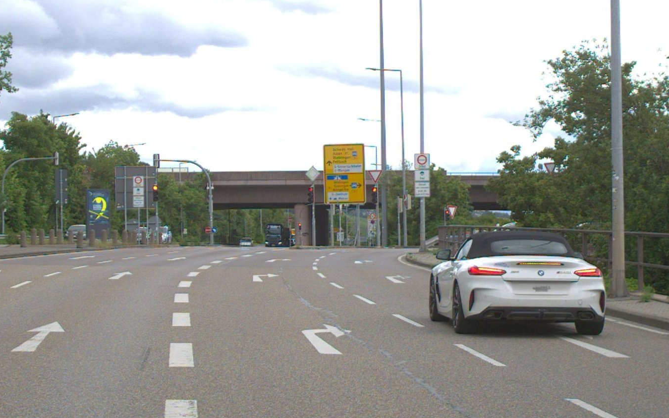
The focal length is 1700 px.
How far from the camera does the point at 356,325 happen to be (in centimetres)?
2329

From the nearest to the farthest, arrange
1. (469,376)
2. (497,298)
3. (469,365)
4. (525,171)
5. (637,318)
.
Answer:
1. (469,376)
2. (469,365)
3. (497,298)
4. (637,318)
5. (525,171)

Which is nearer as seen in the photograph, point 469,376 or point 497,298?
point 469,376

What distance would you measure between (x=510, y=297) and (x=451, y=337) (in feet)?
3.55

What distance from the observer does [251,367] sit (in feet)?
54.8

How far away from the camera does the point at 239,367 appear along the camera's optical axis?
16.7m

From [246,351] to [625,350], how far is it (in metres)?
4.38

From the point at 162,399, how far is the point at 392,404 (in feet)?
6.07

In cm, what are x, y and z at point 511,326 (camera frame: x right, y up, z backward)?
(221, -146, -2121)

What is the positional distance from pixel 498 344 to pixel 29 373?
6588 millimetres

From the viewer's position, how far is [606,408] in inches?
536

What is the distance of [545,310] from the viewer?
20238 millimetres

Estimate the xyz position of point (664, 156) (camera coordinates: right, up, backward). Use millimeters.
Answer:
(5952, 932, -30770)

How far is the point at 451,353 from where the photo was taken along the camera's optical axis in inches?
739

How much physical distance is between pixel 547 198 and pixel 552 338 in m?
22.5

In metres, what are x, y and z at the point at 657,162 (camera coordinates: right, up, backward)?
(5.81, 0.83, -30.67)

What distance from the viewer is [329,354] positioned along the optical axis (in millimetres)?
18341

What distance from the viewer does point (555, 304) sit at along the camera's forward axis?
20.3m

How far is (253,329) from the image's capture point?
72.3 ft

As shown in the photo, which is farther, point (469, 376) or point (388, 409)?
point (469, 376)

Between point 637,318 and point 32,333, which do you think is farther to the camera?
point 637,318

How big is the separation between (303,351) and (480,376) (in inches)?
121

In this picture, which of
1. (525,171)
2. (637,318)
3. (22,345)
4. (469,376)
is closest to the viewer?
(469,376)
